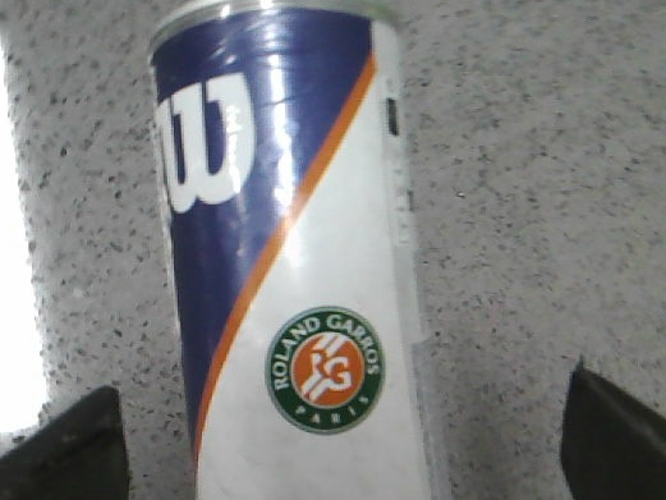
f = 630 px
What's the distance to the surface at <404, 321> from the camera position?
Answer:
163 mm
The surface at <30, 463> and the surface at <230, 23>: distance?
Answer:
109 mm
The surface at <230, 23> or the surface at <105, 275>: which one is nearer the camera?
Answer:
The surface at <230, 23>
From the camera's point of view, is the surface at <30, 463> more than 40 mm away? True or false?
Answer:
True
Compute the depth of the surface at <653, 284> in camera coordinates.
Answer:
270 mm
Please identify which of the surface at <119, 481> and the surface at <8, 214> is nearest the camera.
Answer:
The surface at <119, 481>
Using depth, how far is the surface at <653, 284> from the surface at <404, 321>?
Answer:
159 mm
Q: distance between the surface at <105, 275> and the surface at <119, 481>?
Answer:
111 mm
